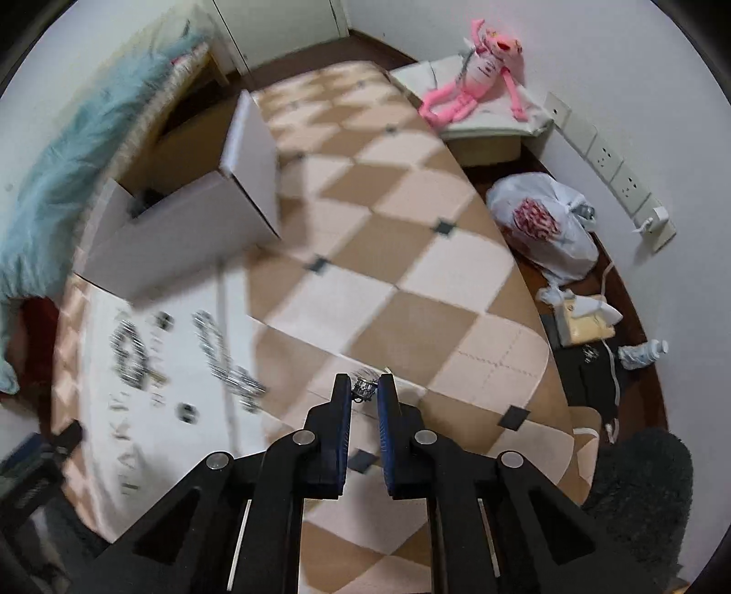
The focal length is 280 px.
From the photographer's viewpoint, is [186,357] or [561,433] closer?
[561,433]

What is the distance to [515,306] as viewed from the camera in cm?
14.3

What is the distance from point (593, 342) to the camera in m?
0.47

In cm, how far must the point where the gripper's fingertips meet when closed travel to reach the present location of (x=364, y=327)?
3.9

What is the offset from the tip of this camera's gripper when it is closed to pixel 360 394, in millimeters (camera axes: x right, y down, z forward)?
(-3, 6, 11)

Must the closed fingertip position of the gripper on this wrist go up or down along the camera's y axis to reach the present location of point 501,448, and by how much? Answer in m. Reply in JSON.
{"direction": "down", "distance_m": 0.035}

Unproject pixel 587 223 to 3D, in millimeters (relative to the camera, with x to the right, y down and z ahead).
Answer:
(485, -188, 444)

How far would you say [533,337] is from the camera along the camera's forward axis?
13.6 cm

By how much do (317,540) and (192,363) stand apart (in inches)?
5.60

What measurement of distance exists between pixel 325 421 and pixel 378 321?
7.8 centimetres

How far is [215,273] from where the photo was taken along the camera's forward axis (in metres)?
0.19

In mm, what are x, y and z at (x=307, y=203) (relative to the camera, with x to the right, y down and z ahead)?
(-41, -80, 197)

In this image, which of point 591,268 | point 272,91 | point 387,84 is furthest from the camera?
point 591,268

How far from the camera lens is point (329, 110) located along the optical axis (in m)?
0.24

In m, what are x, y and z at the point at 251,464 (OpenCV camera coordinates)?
(-0.031, 0.043, 0.067)

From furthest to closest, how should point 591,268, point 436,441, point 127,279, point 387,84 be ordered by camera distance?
1. point 591,268
2. point 387,84
3. point 127,279
4. point 436,441

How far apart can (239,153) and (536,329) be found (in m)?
0.20

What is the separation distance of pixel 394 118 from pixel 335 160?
0.08 meters

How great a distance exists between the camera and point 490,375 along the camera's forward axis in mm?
135

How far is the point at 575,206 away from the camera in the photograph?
1.418ft

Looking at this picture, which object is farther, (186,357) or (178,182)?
(178,182)

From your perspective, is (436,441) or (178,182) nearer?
(436,441)

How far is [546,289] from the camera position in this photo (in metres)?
0.54

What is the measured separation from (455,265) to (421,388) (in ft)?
0.24

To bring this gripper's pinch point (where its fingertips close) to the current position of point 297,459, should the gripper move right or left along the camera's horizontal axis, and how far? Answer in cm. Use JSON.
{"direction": "left", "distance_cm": 1.9}

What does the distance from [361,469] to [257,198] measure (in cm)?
16.9

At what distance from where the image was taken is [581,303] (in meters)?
0.44
